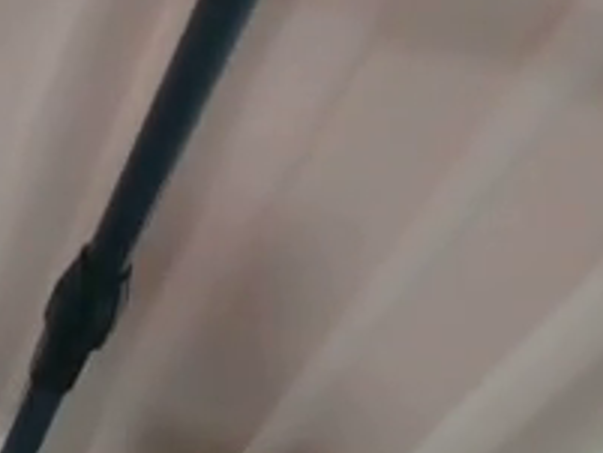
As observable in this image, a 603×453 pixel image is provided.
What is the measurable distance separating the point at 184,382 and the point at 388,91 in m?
0.408

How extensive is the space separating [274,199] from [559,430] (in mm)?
463

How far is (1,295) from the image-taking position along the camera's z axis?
34.19 inches

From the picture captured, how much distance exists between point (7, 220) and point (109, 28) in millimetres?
222

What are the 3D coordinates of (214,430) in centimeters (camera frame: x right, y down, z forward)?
(-9.3, 21.7, 105.6)

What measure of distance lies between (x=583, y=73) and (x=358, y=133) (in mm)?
169

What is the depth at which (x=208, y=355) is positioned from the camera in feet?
3.144

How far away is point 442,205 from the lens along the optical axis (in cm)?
82.8

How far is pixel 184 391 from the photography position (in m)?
1.001

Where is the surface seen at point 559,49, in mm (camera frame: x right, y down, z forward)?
(185, -128, 714)

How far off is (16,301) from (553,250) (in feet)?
1.567

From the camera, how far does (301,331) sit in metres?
0.949

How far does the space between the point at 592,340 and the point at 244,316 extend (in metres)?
0.327

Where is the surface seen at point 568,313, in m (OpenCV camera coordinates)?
(0.244, 0.079, 0.925)

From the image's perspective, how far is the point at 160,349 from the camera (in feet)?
3.108

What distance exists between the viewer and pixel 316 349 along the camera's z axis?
0.970 meters

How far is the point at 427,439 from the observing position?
1.090 m

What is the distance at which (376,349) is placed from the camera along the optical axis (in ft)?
3.187
